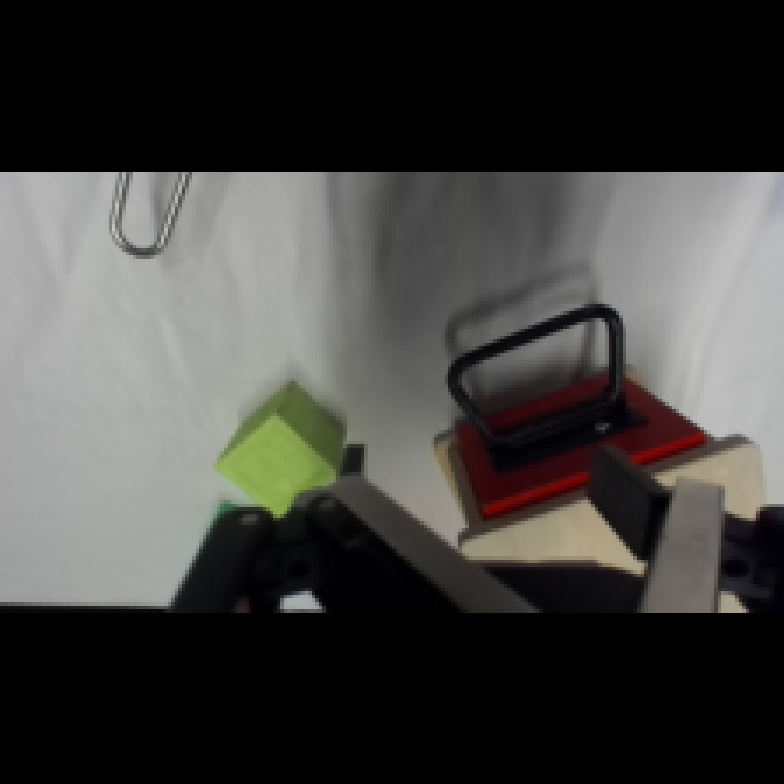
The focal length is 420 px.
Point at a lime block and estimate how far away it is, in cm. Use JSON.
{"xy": [278, 449], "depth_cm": 26.3}
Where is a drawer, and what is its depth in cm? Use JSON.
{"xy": [579, 474], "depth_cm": 22.4}
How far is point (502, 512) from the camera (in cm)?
22.8
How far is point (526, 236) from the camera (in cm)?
26.4
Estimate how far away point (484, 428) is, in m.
0.26
